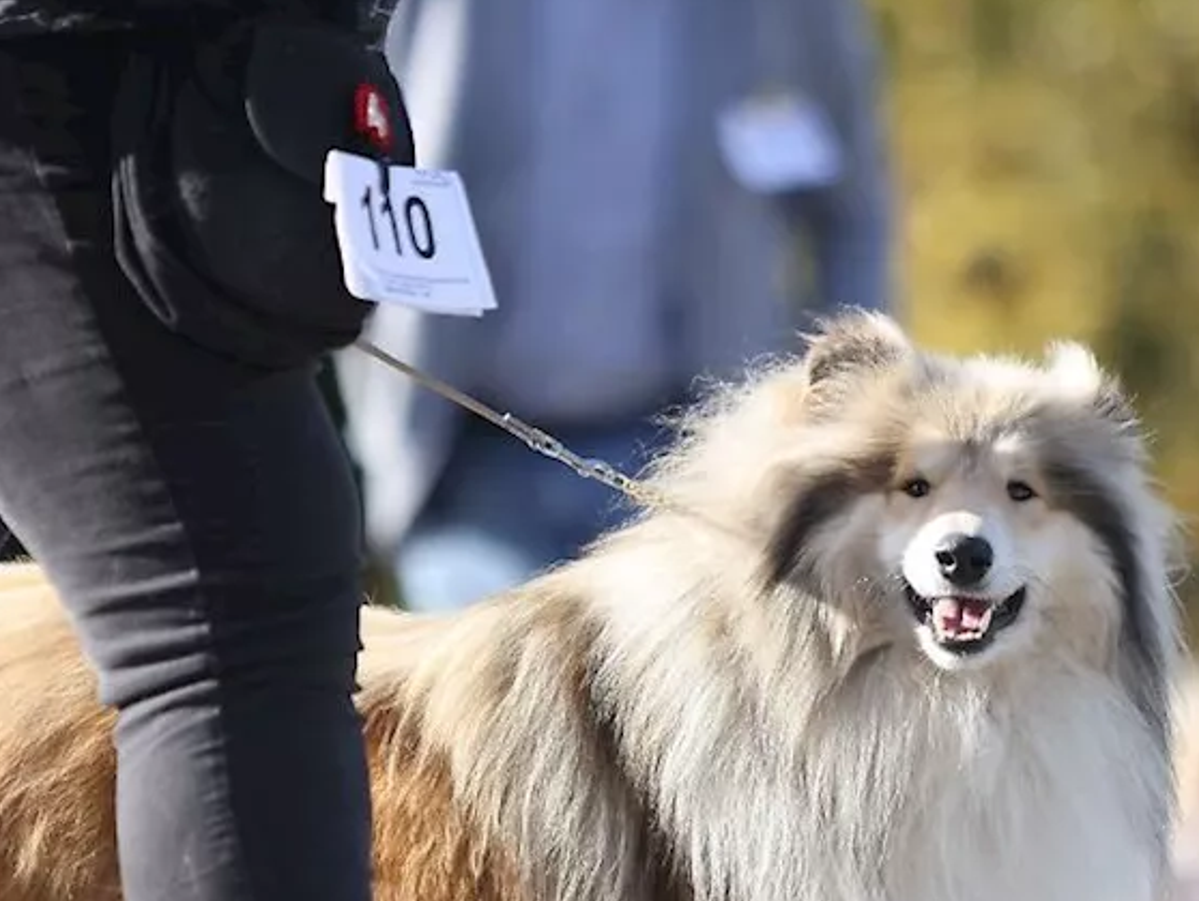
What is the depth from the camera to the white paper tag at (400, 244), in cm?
641.8
